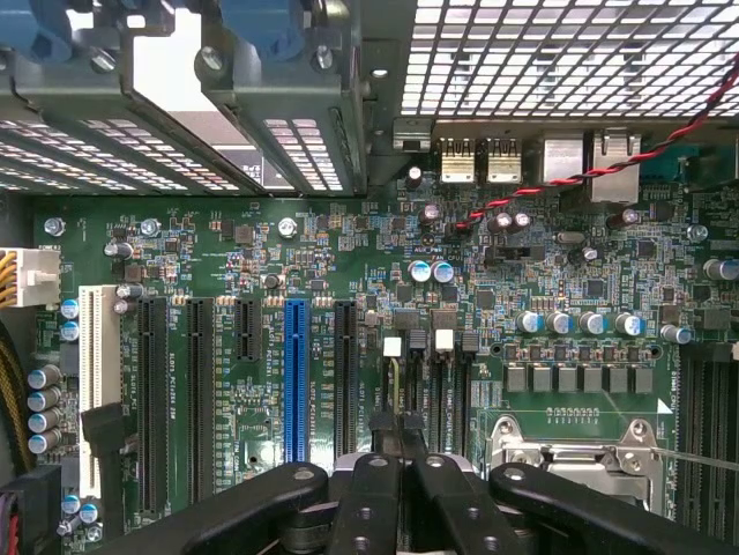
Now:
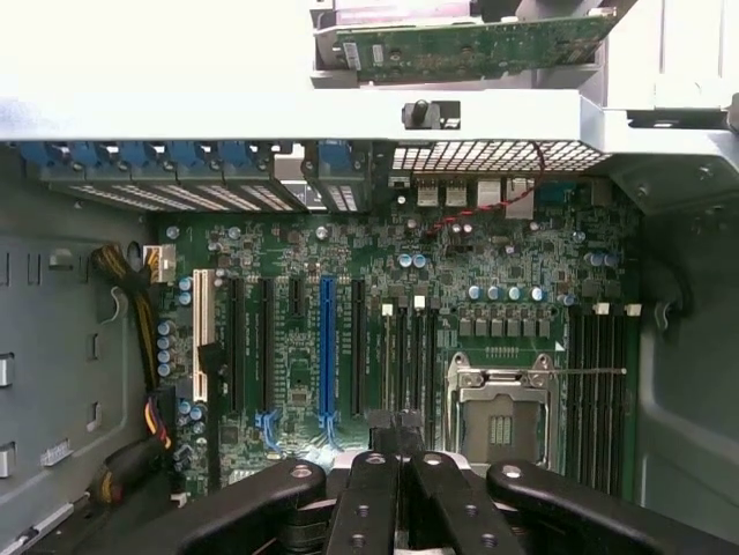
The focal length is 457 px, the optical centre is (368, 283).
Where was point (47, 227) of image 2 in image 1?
out of view
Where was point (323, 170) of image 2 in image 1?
[246, 72]
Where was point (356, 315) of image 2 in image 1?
[342, 356]
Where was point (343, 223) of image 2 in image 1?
[322, 212]
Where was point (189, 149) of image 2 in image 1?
out of view
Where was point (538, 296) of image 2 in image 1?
[635, 328]
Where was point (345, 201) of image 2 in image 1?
[318, 168]
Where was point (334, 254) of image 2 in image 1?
[307, 262]
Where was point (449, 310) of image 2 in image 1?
[490, 349]
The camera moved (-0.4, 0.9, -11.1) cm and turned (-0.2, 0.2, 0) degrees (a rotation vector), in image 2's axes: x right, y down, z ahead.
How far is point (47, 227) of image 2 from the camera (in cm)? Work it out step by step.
Same point in image 1: out of view, so can't triangulate
Depth ~ 21.1 cm
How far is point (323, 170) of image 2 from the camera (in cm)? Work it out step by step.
Same point in image 1: (246, 72)
Lens distortion: small
Corrected for the turn = (246, 72) rotated by (0.2, -0.2, 0) degrees = (244, 70)
Parallax in y = 70 - 170 = -100 px
Pixels from centre = 70 - 283 = -213 px
Depth = (focal length * move down - pixels from centre * move ahead) / parallax = (457 * 0.9 - (-213) * (-11.1)) / (-100) = (411.3 - 2364.3) / (-100) = -1953 / (-100) = 19.5 cm
